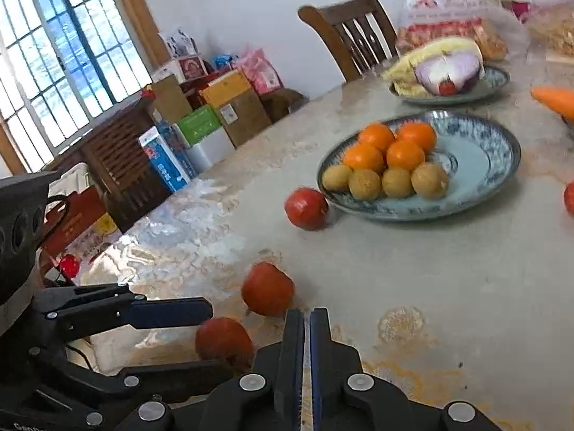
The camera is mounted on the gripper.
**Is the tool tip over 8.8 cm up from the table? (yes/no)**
No.

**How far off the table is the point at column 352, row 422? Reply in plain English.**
Relative to the table, the height of the point at column 352, row 422 is 6.9 cm.

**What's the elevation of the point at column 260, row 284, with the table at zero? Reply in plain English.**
Relative to the table, the height of the point at column 260, row 284 is 2.6 cm.

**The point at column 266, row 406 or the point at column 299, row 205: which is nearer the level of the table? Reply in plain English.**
Of the point at column 266, row 406 and the point at column 299, row 205, the point at column 299, row 205 is lower.

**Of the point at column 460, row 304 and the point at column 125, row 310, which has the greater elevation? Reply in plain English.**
Of the point at column 460, row 304 and the point at column 125, row 310, the point at column 125, row 310 is higher.

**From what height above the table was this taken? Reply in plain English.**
The camera is 14.5 cm above the table.

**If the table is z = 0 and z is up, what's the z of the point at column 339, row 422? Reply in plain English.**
Measured up from the table, the point at column 339, row 422 is at 7.0 cm.

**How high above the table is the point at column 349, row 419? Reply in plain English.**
Relative to the table, the height of the point at column 349, row 419 is 6.9 cm.

